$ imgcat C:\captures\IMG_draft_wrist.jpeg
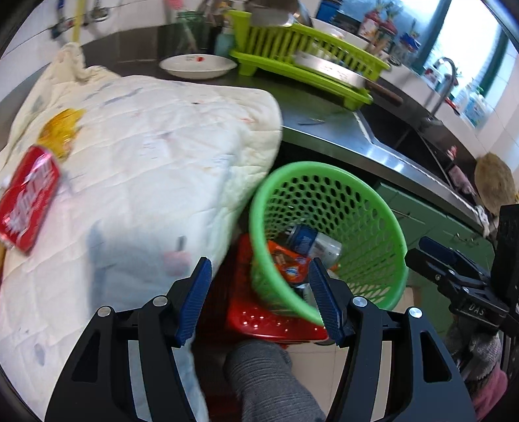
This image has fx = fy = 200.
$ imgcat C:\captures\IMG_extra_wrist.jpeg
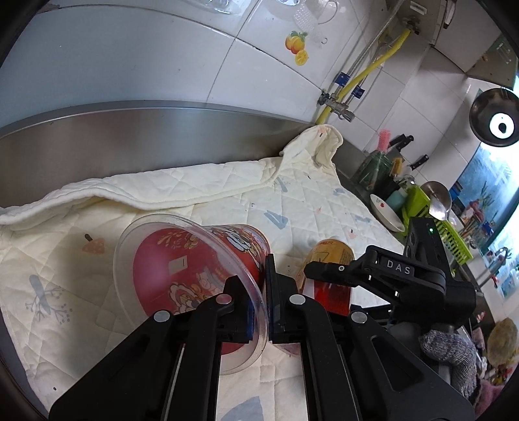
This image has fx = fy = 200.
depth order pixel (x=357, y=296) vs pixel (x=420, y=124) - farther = pixel (x=420, y=124)
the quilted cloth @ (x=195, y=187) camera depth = 25.8 cm
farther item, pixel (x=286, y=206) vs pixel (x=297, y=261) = pixel (x=286, y=206)
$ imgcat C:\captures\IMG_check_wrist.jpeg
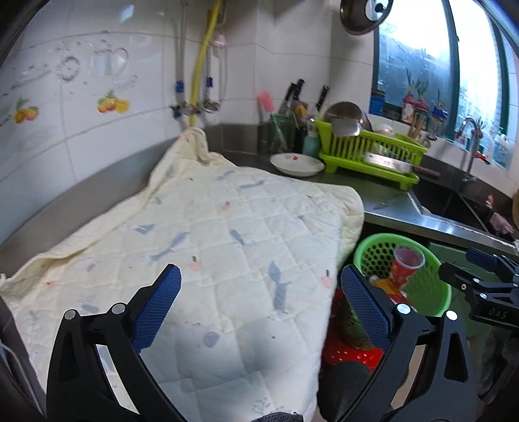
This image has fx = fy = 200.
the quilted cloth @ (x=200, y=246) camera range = 34.4 cm
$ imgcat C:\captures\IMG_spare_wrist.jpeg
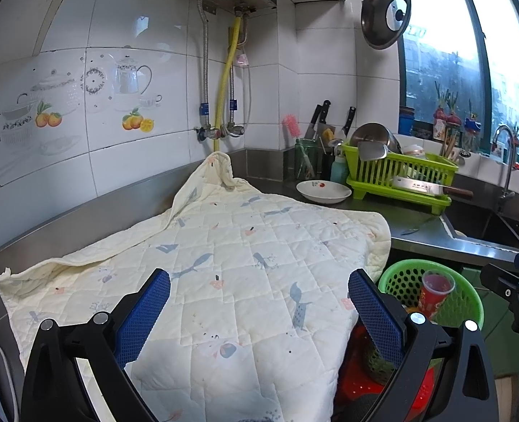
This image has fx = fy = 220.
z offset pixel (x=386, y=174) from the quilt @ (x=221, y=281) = 27.0 cm
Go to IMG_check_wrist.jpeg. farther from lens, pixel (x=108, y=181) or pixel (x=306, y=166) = pixel (x=306, y=166)
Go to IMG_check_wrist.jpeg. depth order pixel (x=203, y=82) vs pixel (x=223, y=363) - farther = pixel (x=203, y=82)
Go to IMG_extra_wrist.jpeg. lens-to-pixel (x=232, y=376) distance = 12.5 cm
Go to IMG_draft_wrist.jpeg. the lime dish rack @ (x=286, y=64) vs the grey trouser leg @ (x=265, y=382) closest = the grey trouser leg
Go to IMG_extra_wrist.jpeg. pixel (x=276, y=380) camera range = 13.7 cm
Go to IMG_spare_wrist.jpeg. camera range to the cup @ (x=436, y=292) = 34.2 cm
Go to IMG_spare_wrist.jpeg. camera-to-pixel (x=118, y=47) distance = 34.2 cm
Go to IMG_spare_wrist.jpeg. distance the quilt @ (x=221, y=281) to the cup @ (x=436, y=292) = 44.9 cm
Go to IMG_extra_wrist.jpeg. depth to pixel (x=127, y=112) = 15.1 cm
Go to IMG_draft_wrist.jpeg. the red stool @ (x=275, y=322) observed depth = 40.8 cm
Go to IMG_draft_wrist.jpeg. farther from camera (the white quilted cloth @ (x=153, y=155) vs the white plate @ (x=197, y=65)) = the white plate
